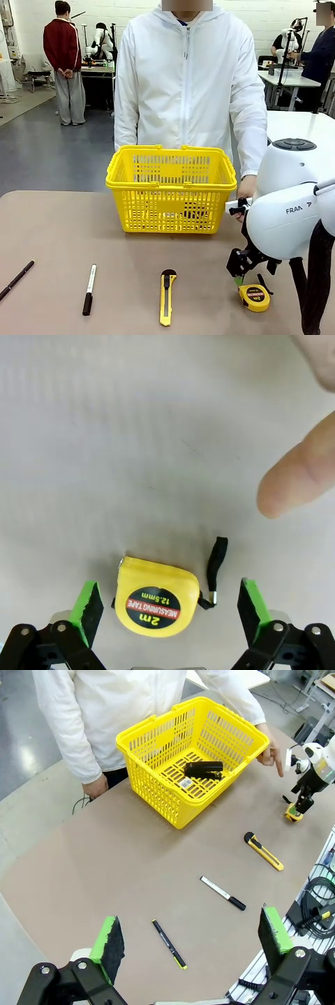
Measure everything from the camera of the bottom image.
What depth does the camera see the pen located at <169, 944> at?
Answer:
535 millimetres
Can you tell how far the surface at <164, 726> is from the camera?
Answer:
639 millimetres
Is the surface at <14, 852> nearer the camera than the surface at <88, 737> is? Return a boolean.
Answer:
False
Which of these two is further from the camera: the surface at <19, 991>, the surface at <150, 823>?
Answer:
The surface at <19, 991>
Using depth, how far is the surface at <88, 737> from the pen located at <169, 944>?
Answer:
583 millimetres
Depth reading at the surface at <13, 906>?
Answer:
522 millimetres
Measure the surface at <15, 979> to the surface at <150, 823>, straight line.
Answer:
1233 millimetres
